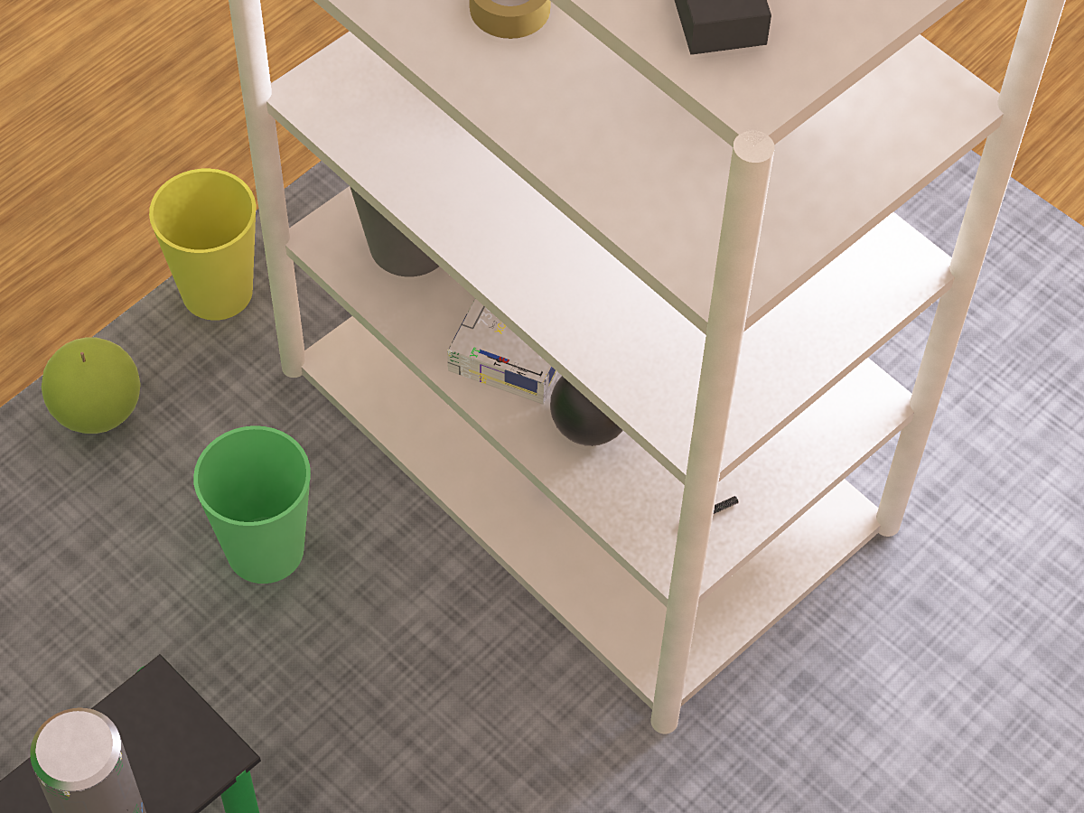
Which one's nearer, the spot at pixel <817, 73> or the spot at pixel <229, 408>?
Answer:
The spot at pixel <817, 73> sits closer.
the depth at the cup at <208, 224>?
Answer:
I'd estimate 1.80 m.
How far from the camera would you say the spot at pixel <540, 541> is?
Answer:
1.69 m from the camera.
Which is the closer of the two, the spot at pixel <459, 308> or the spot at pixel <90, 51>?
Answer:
The spot at pixel <459, 308> is the nearer one.
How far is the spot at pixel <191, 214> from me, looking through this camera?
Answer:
The spot at pixel <191, 214> sits about 1.79 m away.
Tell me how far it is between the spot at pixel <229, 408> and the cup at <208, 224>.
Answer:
Approximately 0.16 m.
